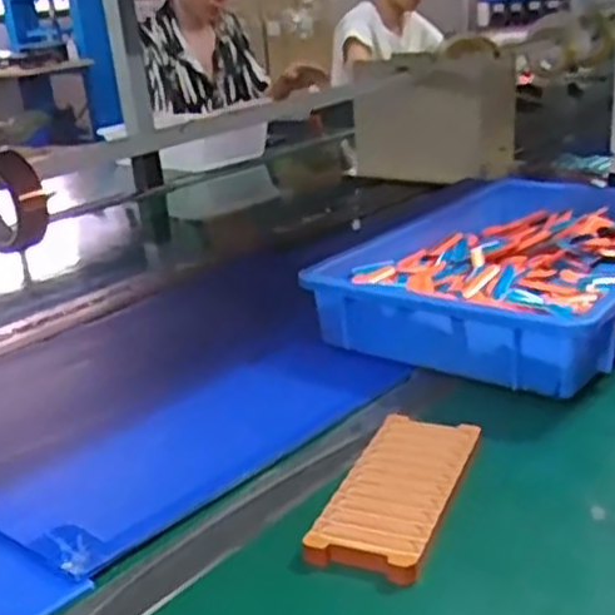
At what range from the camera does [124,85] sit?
62.31 inches

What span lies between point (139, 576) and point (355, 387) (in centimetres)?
29.7

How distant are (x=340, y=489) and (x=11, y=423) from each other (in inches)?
12.45

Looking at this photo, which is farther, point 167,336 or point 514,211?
point 514,211

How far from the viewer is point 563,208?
106.6cm

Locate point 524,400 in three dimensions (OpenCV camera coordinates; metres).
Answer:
(0.180, 0.077, 0.700)

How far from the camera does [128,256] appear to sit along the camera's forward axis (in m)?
1.669

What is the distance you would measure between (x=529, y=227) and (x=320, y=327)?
13.88 inches

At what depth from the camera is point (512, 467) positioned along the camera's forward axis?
0.617 metres

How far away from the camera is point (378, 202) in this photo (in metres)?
1.435

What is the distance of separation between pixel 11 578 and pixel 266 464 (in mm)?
199

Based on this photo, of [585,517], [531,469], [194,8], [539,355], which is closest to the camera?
[585,517]

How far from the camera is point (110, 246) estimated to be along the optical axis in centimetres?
164.0

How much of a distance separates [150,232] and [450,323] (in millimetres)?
1036

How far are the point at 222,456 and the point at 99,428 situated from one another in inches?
4.68

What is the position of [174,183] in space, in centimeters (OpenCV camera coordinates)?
(-27.9, -26.0, 178.1)

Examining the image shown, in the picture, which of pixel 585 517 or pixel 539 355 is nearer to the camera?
pixel 585 517

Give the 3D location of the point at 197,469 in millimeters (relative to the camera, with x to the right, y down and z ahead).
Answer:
(-85, 125, 643)

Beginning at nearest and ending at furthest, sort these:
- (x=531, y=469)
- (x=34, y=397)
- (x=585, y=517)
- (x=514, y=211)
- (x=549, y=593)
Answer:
(x=549, y=593)
(x=585, y=517)
(x=531, y=469)
(x=34, y=397)
(x=514, y=211)

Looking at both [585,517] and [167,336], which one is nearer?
[585,517]

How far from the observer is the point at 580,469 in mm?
610

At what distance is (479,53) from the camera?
158.5 cm

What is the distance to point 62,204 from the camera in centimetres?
164.8
